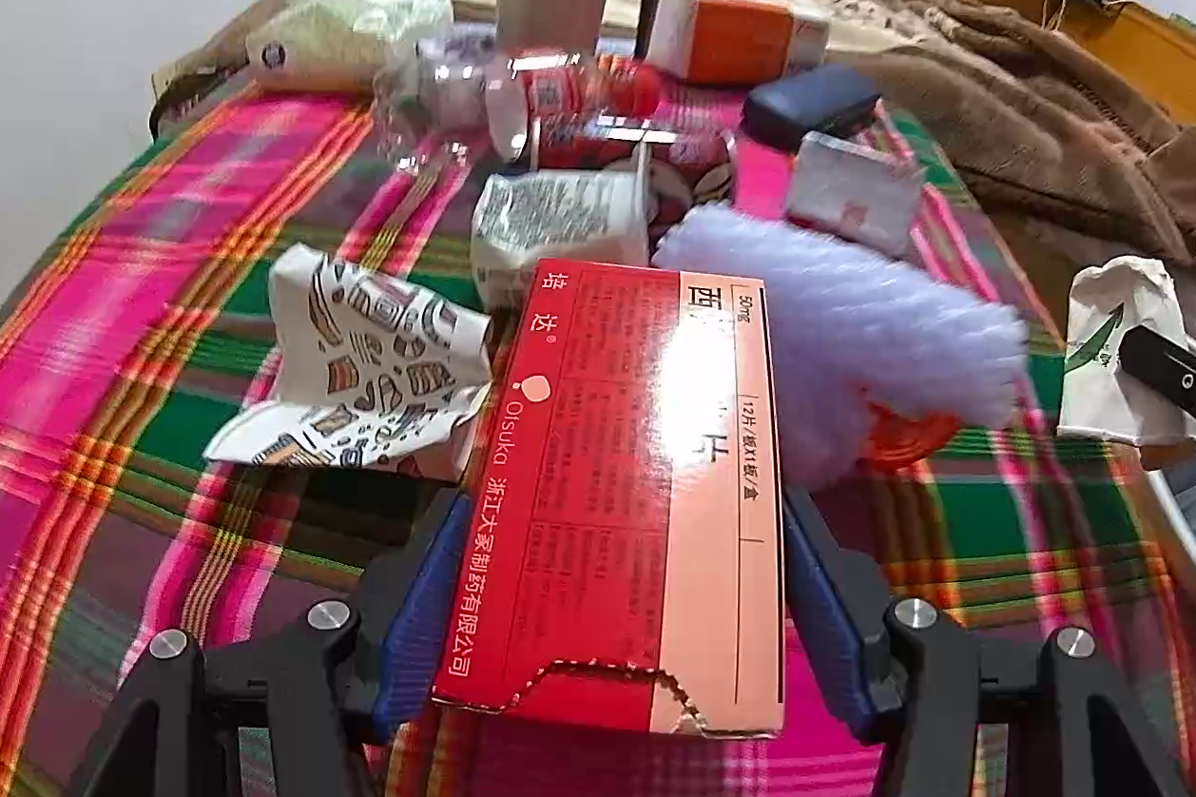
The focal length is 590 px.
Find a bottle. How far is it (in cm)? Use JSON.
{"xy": [528, 99], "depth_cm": 25.9}
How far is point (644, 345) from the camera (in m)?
0.123
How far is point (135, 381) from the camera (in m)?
0.166
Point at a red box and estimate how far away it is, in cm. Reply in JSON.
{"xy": [632, 489], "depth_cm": 10.3}
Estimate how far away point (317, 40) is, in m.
0.316
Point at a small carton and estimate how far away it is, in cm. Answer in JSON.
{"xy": [556, 232], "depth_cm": 18.6}
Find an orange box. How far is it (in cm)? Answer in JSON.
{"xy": [727, 37], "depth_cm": 37.1}
